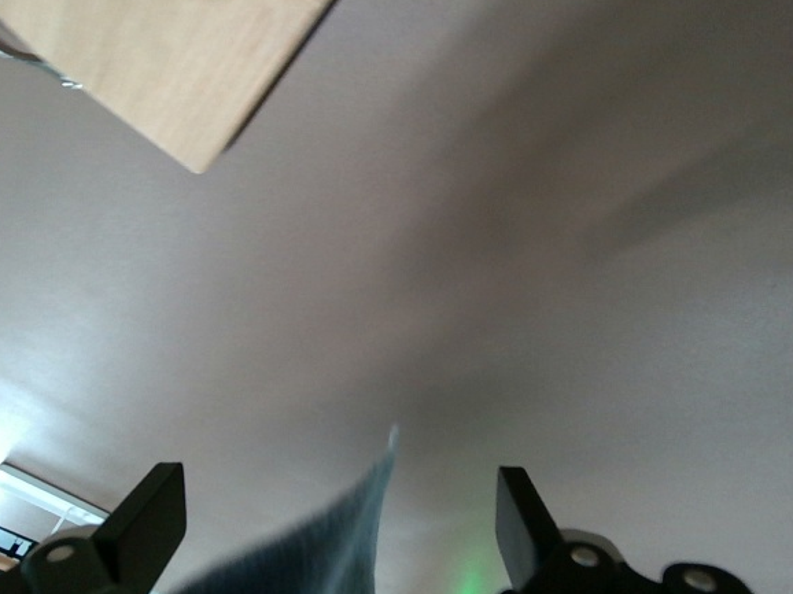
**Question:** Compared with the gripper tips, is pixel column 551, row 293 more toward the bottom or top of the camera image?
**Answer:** Top

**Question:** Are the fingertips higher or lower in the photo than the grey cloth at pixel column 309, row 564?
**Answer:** Higher

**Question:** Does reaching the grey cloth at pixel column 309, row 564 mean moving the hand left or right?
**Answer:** Left

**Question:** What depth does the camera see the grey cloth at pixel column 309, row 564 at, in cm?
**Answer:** 15.7 centimetres

